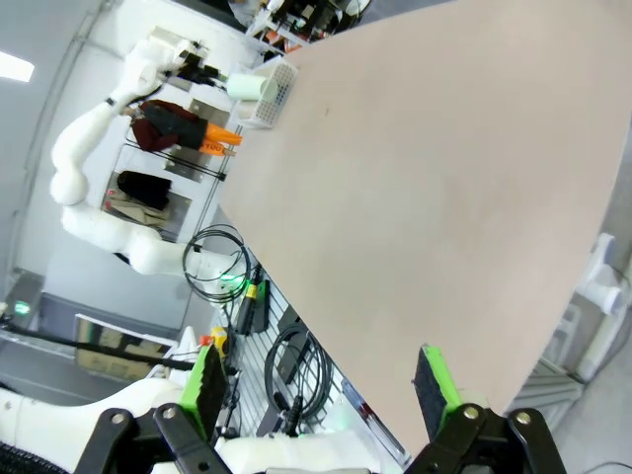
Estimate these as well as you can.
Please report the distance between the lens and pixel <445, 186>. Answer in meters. Approximately 0.404 meters.
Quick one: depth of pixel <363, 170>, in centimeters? Approximately 55.4 centimeters.
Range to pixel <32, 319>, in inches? Approximately 123.3 inches.
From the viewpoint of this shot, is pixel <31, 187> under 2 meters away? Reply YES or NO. NO.
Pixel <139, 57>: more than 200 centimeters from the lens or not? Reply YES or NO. NO.
